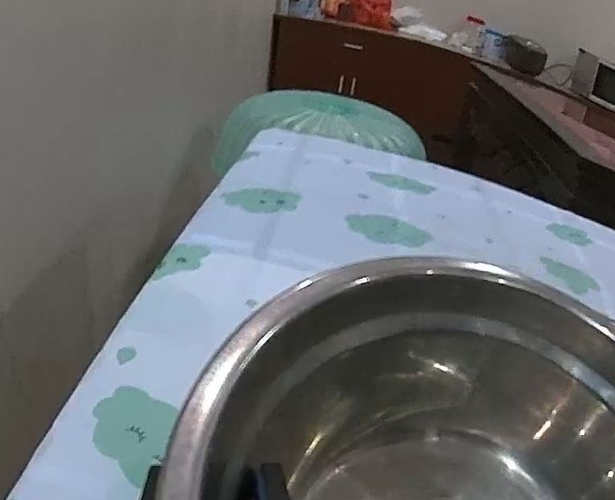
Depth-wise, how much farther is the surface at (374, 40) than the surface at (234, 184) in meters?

The offset in depth of the surface at (374, 40) relative to the surface at (234, 184) is 1.98 metres.

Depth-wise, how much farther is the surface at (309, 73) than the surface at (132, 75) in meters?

The offset in depth of the surface at (309, 73) relative to the surface at (132, 75) is 1.71 metres.

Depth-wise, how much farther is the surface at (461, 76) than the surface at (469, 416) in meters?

The offset in depth of the surface at (461, 76) relative to the surface at (469, 416) is 2.30 metres.

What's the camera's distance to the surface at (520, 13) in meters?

The distance between the lens and the surface at (520, 13) is 2.52 metres.

